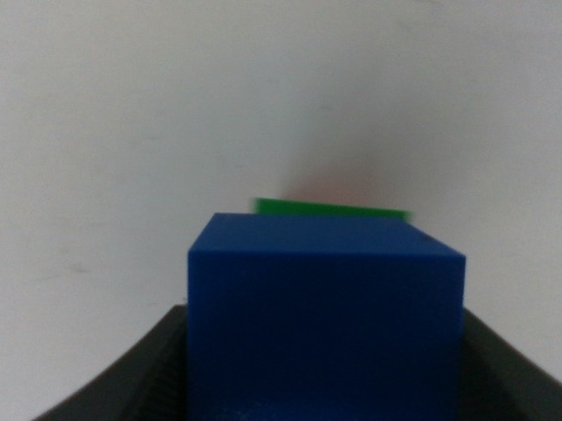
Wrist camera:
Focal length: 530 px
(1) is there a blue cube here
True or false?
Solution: true
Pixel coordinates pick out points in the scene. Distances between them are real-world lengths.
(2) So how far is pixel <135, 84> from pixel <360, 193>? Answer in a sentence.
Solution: It comes to 0.128 m.
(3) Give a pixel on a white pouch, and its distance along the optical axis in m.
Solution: There isn't a white pouch in this view.
